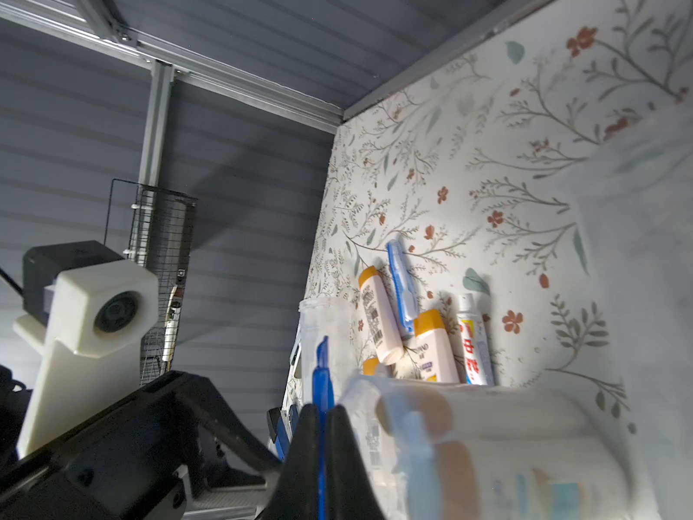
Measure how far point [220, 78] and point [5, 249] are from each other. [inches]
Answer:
20.4 in
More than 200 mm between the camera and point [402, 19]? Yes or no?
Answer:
yes
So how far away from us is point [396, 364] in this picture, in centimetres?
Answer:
35.5 cm
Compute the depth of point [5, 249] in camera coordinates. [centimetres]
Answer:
51.2 cm
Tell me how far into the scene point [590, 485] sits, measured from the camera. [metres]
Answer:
0.152 m
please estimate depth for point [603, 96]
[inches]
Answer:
7.9 in
